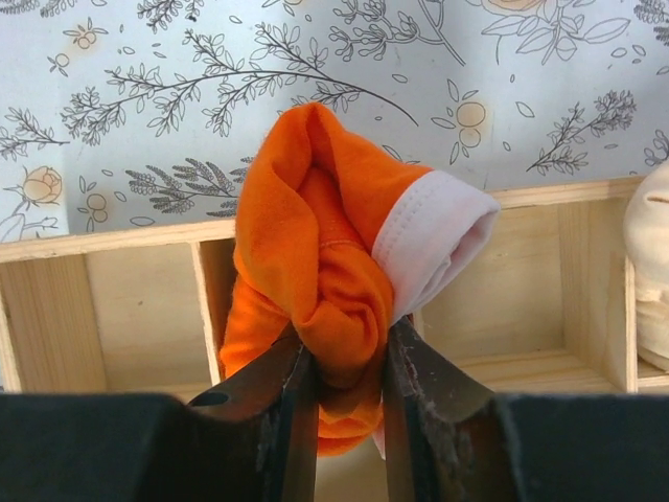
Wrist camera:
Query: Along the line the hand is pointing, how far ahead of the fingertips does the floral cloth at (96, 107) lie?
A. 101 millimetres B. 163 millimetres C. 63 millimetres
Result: A
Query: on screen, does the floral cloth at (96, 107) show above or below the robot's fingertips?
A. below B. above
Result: B
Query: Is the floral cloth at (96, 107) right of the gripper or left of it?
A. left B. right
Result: A
